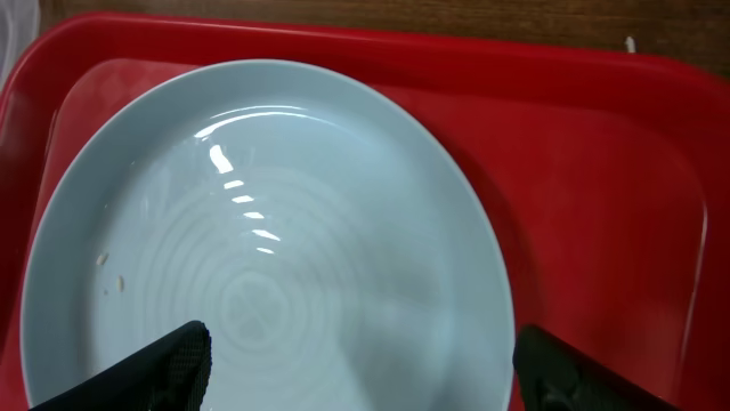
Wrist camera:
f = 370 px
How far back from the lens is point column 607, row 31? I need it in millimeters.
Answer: Roughly 134 mm.
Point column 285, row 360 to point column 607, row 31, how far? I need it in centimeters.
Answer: Roughly 17 cm.
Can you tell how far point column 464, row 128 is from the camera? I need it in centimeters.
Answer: Roughly 14 cm.
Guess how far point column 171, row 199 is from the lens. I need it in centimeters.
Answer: Roughly 16 cm.
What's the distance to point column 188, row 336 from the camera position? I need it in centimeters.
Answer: Roughly 8 cm.
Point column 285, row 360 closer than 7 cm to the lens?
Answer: No.
